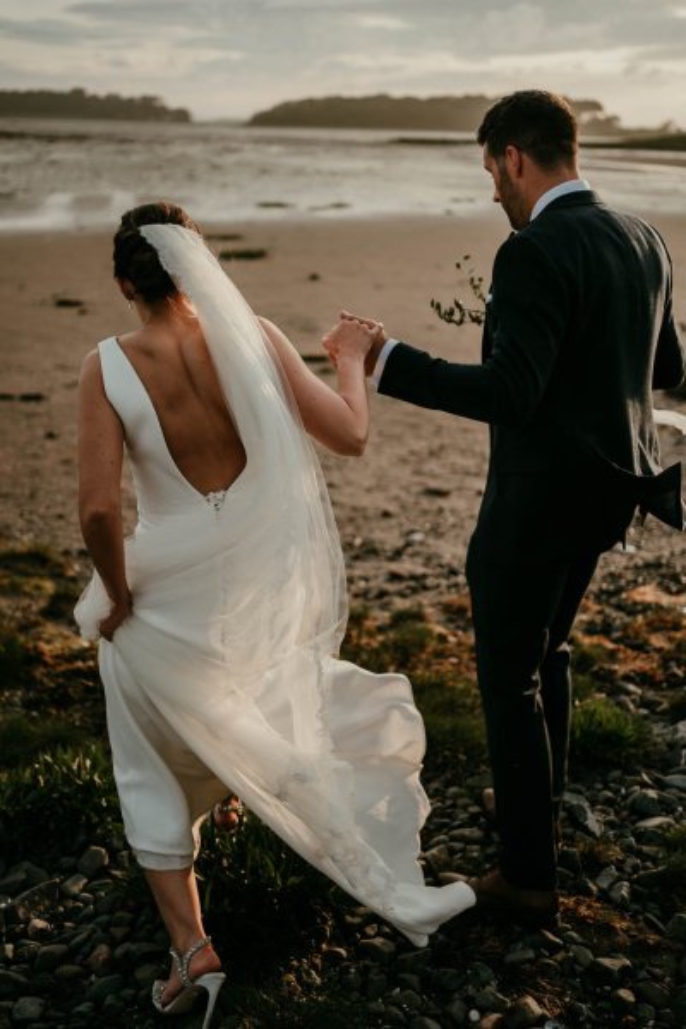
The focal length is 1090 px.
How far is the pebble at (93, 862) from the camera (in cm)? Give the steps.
Edge pixels: (105, 849), (81, 874)
Physical size: about 14.1 cm
Apparent size = sqrt((105 - 81)^2 + (874 - 849)^2) = 35 px
Distance = focal length * physical size / apparent size = 1090 * 14.1 / 35 = 439.1 cm
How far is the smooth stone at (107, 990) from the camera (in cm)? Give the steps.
Edge pixels: (88, 996), (121, 978)
Physical size: about 13.2 cm
Apparent size = sqrt((121 - 88)^2 + (996 - 978)^2) = 38 px
Distance = focal length * physical size / apparent size = 1090 * 13.2 / 38 = 378.6 cm
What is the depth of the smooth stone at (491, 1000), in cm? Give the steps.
Edge pixels: (474, 999), (508, 999)
Physical size: about 11.1 cm
Apparent size = 508 - 474 = 34 px
Distance = focal length * physical size / apparent size = 1090 * 11.1 / 34 = 355.9 cm
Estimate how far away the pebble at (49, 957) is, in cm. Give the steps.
Edge pixels: (34, 957), (66, 957)
Physical size: about 11.4 cm
Apparent size = 66 - 34 = 32 px
Distance = focal length * physical size / apparent size = 1090 * 11.4 / 32 = 388.3 cm
